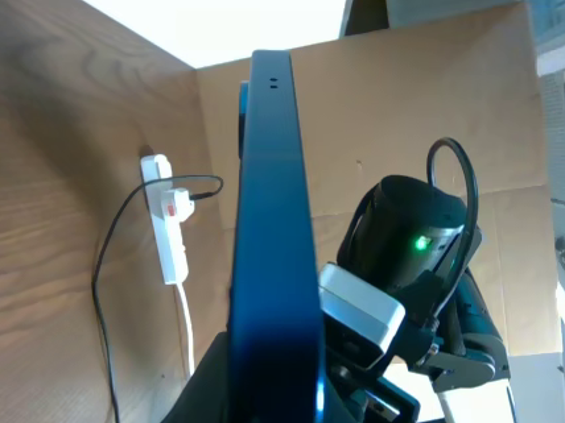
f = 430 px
Which sits closer to the camera, the point at (31, 253) or the phone at (273, 241), in this frame?
(A) the point at (31, 253)
(B) the phone at (273, 241)
Answer: (B) the phone at (273, 241)
the depth at the point at (306, 343)?
(A) 3 cm
(B) 6 cm
(C) 4 cm
(D) 2 cm
Answer: (B) 6 cm
the depth at the point at (128, 301)?
(A) 55 cm
(B) 30 cm
(C) 17 cm
(D) 9 cm
Answer: (A) 55 cm
How far from the camera would you say the point at (312, 315) is?
(A) 4 cm
(B) 12 cm
(C) 7 cm
Answer: (C) 7 cm
The point at (346, 125) vs the point at (0, 233), which is nearer the lens?
(A) the point at (346, 125)
(B) the point at (0, 233)
Answer: (B) the point at (0, 233)
How far is it from the point at (128, 301) over to the point at (312, 315)?
(A) 53 cm
(B) 112 cm
Answer: (A) 53 cm
Quick one: depth of the point at (211, 223)?
(A) 98 cm
(B) 166 cm
(C) 281 cm
(D) 474 cm
Answer: (A) 98 cm
